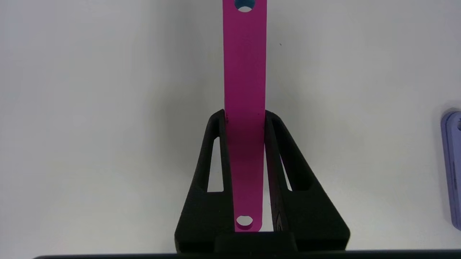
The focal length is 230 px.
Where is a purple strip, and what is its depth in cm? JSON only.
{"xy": [453, 169], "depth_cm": 15.9}
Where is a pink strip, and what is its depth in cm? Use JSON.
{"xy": [245, 72], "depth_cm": 10.9}
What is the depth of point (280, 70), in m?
0.163
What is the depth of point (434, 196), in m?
0.166
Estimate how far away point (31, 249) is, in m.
0.176
